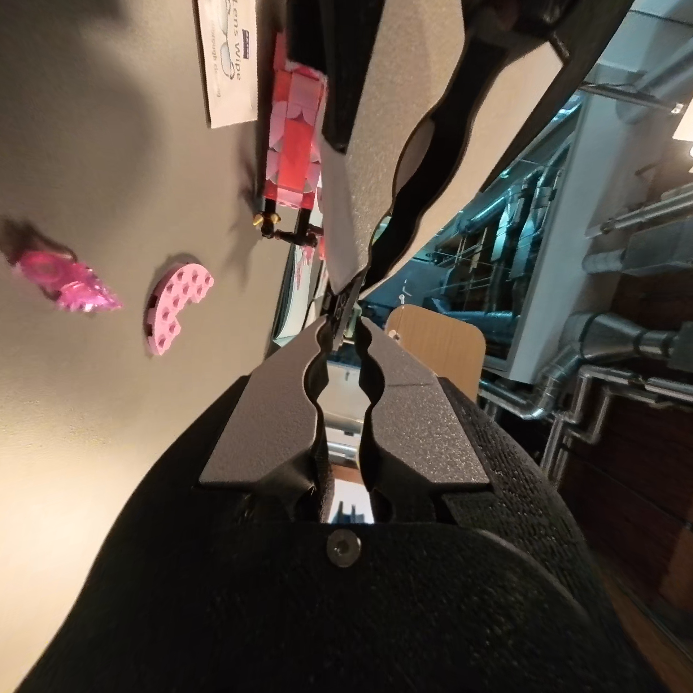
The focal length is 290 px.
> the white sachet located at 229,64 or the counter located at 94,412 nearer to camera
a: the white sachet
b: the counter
b
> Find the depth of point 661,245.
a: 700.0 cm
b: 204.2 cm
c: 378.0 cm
b
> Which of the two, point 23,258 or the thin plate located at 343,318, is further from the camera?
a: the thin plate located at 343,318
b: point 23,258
a
